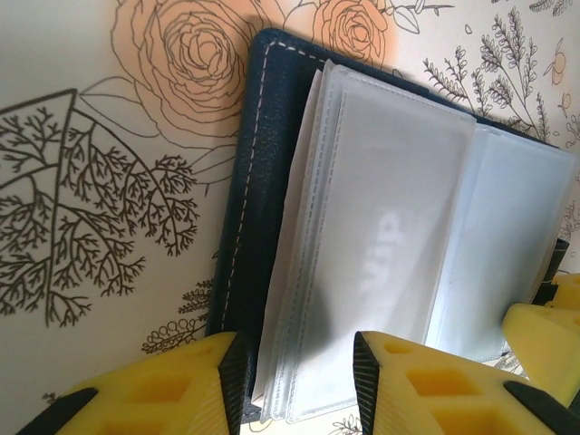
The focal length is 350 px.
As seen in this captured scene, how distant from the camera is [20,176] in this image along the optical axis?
0.066 m

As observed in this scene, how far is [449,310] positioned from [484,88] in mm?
85

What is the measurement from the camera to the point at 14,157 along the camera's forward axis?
6.5 centimetres

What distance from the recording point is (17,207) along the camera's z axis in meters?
0.066

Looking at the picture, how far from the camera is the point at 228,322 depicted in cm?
9.2

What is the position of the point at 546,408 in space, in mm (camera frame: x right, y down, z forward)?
(40, 30, 56)

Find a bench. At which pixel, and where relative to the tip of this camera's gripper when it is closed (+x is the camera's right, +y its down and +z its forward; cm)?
(82, 82), offset (-4.3, -6.1, -2.6)

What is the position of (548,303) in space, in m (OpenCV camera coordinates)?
(0.124, 0.041, 0.169)

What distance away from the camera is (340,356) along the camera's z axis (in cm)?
10.5

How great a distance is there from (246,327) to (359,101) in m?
0.066

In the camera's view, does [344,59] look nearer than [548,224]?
Yes

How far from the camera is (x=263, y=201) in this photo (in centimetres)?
8.9

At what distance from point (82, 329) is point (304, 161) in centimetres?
6.4

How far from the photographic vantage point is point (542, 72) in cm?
15.1

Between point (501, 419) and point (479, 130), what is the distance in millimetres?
95

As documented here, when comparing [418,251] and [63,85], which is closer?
[63,85]

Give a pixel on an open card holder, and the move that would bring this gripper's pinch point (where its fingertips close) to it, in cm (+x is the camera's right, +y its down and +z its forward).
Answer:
(249,208), offset (-1.3, -3.7, -0.5)

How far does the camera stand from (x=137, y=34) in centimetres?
7.1

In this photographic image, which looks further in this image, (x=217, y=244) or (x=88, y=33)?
(x=217, y=244)
